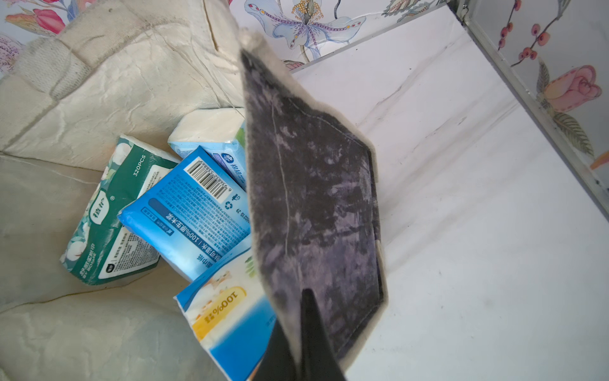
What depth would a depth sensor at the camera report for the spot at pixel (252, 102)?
The spot at pixel (252, 102) is at a depth of 0.086 m.

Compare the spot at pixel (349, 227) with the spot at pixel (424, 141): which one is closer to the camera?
In the depth comparison of the spot at pixel (349, 227) and the spot at pixel (424, 141), the closer one is the spot at pixel (349, 227).

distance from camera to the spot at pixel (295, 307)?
The spot at pixel (295, 307) has a depth from the camera of 0.081 m.

